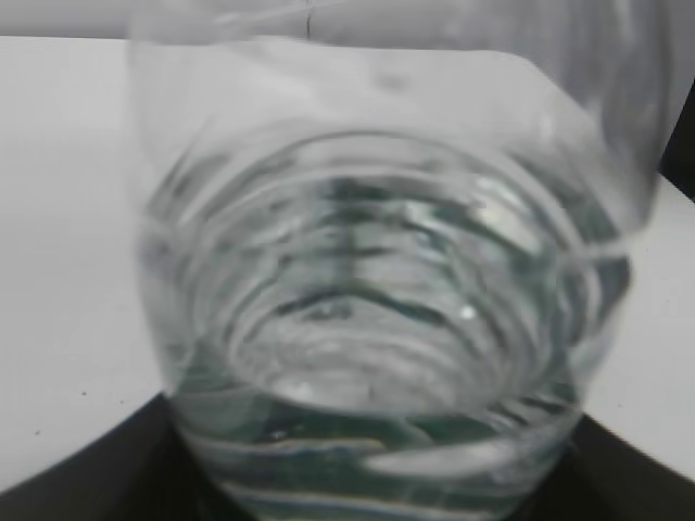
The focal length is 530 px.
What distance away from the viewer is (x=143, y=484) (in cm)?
7.1

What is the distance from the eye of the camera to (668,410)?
17.3 cm

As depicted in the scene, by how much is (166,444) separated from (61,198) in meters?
0.214

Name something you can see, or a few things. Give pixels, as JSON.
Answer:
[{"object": "bottle", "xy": [380, 315]}]

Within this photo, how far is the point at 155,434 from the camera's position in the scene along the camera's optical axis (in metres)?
0.082

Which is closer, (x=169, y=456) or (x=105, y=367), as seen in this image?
(x=169, y=456)

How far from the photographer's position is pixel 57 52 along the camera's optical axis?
438mm

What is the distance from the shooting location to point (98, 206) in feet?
0.825

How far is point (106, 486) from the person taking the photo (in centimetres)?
6.8

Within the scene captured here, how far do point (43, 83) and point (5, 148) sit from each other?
108 millimetres

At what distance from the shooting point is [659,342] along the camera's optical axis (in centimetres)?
20.1

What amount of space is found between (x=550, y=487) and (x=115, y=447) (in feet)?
0.211

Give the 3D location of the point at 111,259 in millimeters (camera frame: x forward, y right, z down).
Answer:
(218, -96, 7)

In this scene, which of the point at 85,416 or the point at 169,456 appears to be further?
the point at 85,416

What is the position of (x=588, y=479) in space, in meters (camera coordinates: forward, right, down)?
(0.070, 0.031, 0.031)

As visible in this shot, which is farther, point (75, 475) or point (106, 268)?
point (106, 268)

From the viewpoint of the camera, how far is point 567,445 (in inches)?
3.13

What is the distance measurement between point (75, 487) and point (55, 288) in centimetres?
15.5
